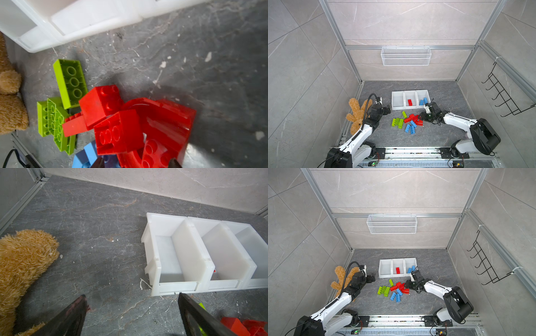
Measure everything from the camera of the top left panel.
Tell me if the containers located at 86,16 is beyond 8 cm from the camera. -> yes
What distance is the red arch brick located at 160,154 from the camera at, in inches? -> 3.9
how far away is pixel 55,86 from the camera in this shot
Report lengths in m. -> 0.254
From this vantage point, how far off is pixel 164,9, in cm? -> 8.3
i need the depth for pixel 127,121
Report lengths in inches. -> 4.2
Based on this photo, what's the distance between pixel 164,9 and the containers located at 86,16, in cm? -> 7.3
